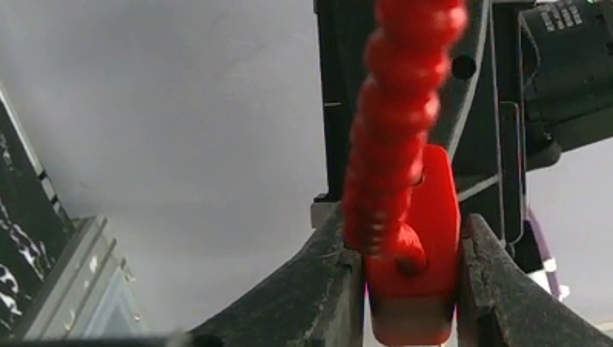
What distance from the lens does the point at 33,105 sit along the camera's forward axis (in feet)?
2.292

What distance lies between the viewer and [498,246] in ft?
0.367

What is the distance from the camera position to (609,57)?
0.279 metres

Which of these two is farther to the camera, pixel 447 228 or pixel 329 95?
pixel 329 95

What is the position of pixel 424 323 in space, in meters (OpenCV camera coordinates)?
(0.023, 0.029, 0.127)

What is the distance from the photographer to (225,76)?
66.8 centimetres

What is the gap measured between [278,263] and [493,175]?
1.944 ft

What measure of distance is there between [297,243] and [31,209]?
0.271 metres

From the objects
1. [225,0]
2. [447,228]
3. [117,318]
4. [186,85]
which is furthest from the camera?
[117,318]

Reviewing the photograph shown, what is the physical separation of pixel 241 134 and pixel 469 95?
0.517 meters

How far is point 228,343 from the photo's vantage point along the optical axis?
0.077m

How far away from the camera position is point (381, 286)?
12.2 centimetres

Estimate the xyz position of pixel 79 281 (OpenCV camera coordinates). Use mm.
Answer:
(-224, 108, 723)

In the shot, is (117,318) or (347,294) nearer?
(347,294)

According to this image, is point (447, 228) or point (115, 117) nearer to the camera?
point (447, 228)

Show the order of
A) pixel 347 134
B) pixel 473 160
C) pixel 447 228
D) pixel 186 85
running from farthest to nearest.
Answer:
pixel 186 85 → pixel 347 134 → pixel 473 160 → pixel 447 228

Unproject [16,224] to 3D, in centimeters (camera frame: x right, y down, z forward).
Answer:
(-24.9, 4.4, 63.4)

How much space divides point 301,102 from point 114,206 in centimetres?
24.7

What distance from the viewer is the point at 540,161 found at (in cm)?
32.1

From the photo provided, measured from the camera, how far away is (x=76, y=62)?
67.5 cm

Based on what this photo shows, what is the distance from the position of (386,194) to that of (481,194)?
0.445 ft

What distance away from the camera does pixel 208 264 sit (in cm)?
80.9

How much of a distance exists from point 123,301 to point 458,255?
2.412ft
